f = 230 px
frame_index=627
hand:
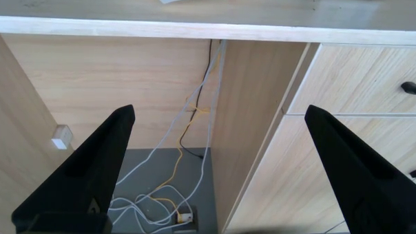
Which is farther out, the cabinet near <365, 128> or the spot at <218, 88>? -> The spot at <218, 88> is deeper.
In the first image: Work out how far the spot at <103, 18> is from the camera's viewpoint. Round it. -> 24 cm.
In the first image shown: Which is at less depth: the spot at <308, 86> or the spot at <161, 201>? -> That's the spot at <308, 86>.
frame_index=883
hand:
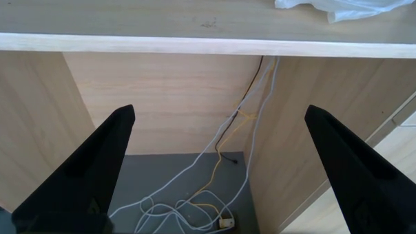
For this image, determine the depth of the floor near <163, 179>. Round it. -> Looks like 112 cm.
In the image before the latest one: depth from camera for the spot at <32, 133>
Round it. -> About 86 cm from the camera.
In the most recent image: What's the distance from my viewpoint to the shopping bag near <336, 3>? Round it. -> Close to 27 cm.
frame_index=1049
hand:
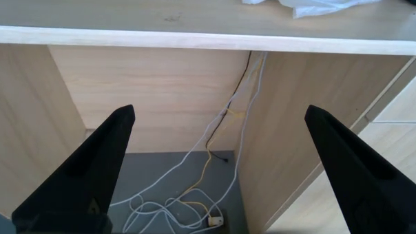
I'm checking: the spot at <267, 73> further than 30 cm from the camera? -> Yes.
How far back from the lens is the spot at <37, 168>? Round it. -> I'd estimate 68 cm.
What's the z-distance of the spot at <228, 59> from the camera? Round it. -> The camera is 85 cm from the spot at <228, 59>.
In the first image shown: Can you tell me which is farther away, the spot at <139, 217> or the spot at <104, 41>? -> Probably the spot at <139, 217>.
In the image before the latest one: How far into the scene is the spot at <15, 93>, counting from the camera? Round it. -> Around 54 cm.
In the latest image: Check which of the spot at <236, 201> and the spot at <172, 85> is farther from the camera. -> Probably the spot at <236, 201>.
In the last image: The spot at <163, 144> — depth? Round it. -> Roughly 119 cm from the viewpoint.
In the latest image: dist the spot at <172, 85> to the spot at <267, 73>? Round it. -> Roughly 37 cm.
